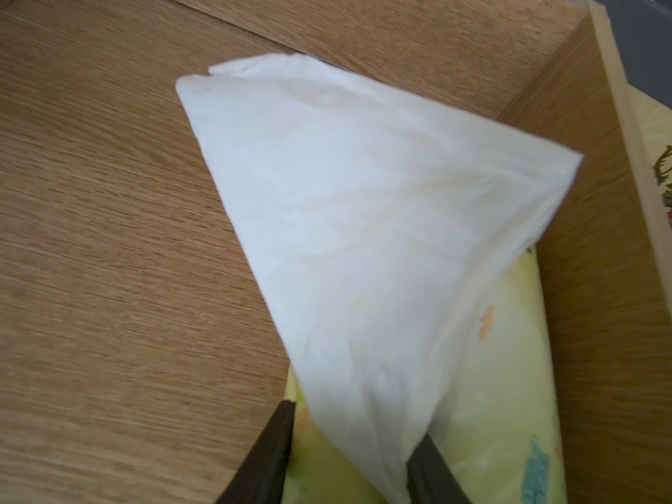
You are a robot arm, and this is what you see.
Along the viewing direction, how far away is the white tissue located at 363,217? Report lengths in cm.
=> 8.9 cm
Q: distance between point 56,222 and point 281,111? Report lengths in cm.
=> 10.8 cm
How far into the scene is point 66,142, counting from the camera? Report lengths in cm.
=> 13.5 cm
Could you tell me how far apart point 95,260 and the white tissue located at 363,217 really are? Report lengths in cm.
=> 11.7 cm
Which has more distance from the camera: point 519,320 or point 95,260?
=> Point 95,260
